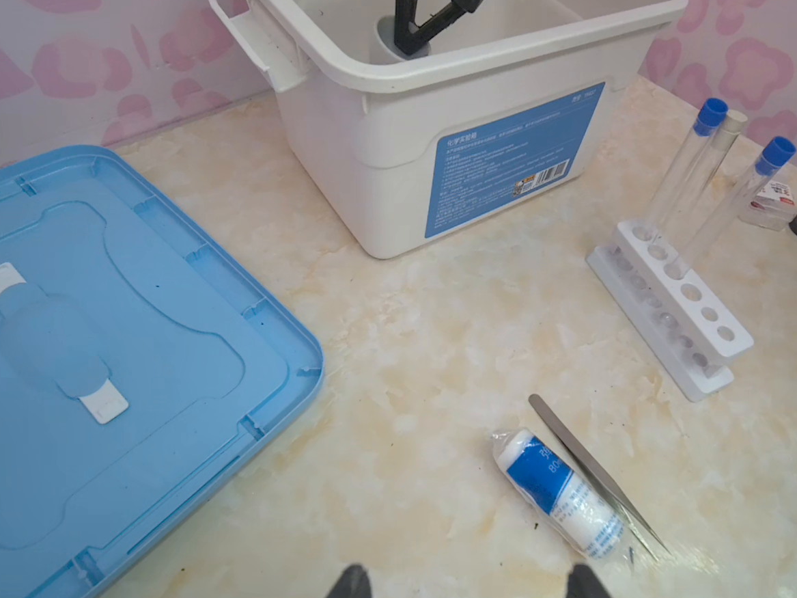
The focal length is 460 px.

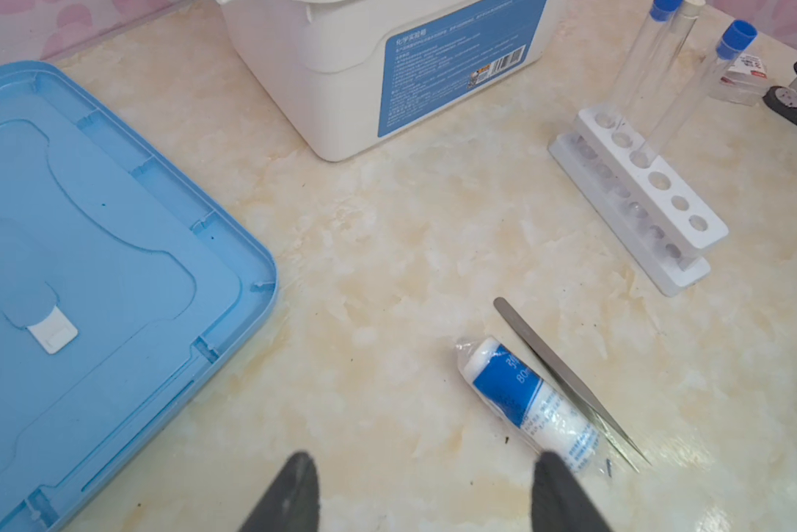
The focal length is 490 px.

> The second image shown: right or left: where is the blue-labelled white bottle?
right
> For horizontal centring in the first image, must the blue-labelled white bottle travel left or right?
left
